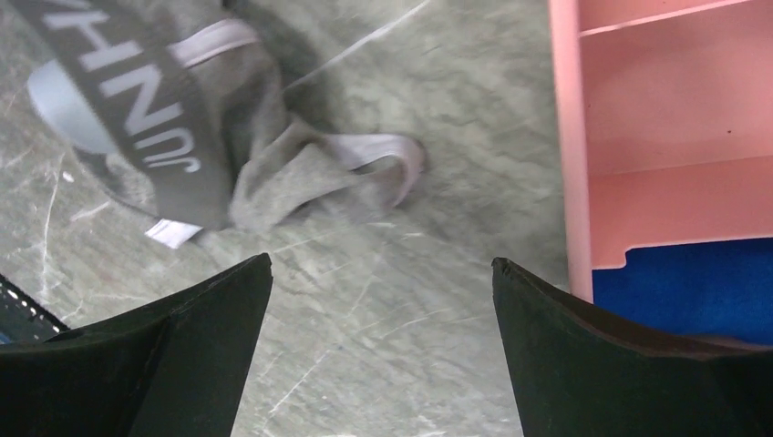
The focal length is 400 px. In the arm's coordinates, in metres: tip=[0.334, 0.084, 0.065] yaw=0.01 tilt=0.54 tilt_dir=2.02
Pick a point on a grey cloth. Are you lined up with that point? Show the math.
Grey cloth: at (296, 166)
Spot straight below the gripper: (411, 212)
Offset right in the picture ≈ -0.038 m
Offset up in the picture ≈ 0.033 m
Picture right, in the arm's axes = (cos(yaw), sin(yaw)) = (cos(0.01), sin(0.01)) = (1.000, 0.010)
Picture up, in the arm's axes = (-sin(yaw), cos(yaw)) = (-0.010, 1.000)
Move = offset right · picture right + offset up · picture up = -0.038 · (1.000, 0.010) + 0.033 · (-0.010, 1.000) = (-0.038, 0.033) m
New position = tip + move = (0.334, 0.084) + (-0.038, 0.033) = (0.296, 0.117) m
Length of the move = √((-0.038)² + 0.033²) = 0.050 m
Lined up (within 0.02 m)? 0.050 ≥ 0.02, so no
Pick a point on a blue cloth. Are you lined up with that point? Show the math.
Blue cloth: at (691, 289)
Spot straight below the gripper: (411, 212)
Offset right in the picture ≈ 0.126 m
Offset up in the picture ≈ -0.018 m
Picture right, in the arm's axes = (cos(yaw), sin(yaw)) = (cos(0.01), sin(0.01)) = (1.000, 0.010)
Picture up, in the arm's axes = (-sin(yaw), cos(yaw)) = (-0.010, 1.000)
Move = offset right · picture right + offset up · picture up = 0.126 · (1.000, 0.010) + (-0.018) · (-0.010, 1.000) = (0.126, -0.017) m
New position = tip + move = (0.334, 0.084) + (0.126, -0.017) = (0.460, 0.067) m
Length of the move = √(0.126² + (-0.017)²) = 0.127 m
Lined up (within 0.02 m)? 0.127 ≥ 0.02, so no
